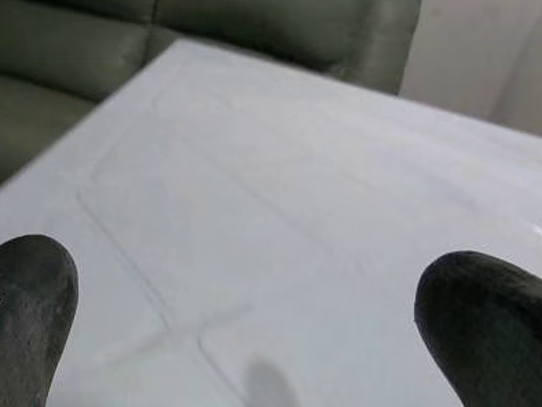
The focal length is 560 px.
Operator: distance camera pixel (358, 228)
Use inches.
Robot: approximately 13.6 inches
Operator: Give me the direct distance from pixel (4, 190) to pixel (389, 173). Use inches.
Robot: approximately 12.3 inches
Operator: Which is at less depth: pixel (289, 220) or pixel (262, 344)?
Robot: pixel (262, 344)
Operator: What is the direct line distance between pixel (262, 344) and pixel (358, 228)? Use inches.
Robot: approximately 5.9 inches
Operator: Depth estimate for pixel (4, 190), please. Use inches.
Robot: approximately 10.1 inches
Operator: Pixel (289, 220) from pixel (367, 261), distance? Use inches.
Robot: approximately 2.0 inches
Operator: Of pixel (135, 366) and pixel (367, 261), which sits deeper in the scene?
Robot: pixel (367, 261)
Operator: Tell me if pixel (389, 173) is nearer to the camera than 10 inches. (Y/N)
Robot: N
